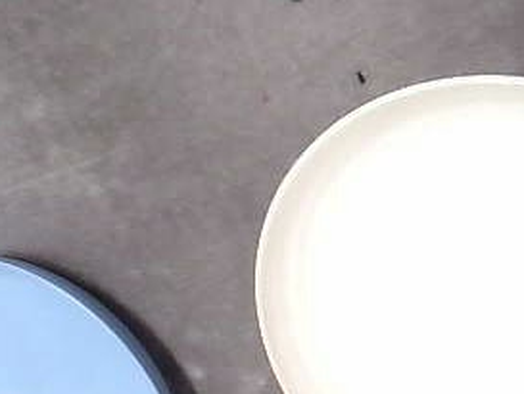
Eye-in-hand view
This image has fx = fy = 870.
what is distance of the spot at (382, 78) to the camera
roughly 13.2 inches
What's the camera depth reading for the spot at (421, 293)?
roughly 14.2 inches
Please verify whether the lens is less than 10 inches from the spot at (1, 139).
no
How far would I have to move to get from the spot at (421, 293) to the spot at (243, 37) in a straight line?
roughly 5.1 inches
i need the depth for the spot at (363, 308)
roughly 14.6 inches
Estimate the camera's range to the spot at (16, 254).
roughly 17.9 inches
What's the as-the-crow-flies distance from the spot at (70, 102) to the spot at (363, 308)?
roughly 6.4 inches
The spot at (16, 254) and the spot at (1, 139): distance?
roughly 2.5 inches
